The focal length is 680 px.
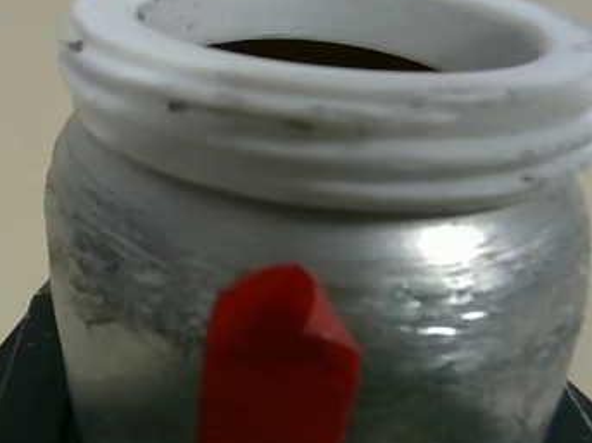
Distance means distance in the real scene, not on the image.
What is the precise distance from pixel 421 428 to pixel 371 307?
0.42 inches

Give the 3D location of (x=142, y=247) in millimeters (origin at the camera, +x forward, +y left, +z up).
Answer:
(53, 12, -2)

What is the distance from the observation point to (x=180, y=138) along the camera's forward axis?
5.1 centimetres

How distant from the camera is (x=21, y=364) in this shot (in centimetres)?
6.5

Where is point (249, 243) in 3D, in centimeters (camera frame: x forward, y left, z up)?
(5.2, 0.4, -0.2)

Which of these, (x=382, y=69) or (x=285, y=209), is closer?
(x=285, y=209)

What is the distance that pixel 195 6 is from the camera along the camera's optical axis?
66 millimetres

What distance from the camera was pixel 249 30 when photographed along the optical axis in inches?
2.77

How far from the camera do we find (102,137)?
0.177 feet

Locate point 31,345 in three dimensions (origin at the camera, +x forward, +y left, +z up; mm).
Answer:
(68, 27, -13)

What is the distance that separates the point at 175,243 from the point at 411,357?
0.020 metres

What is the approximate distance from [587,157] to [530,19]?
1.5 centimetres

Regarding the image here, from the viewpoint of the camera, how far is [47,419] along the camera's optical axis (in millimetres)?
60

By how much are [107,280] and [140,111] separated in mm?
14

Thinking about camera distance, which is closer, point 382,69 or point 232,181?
point 232,181

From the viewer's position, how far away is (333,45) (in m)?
0.073

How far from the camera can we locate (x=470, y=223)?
5.6 cm

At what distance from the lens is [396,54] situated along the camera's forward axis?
0.237 feet
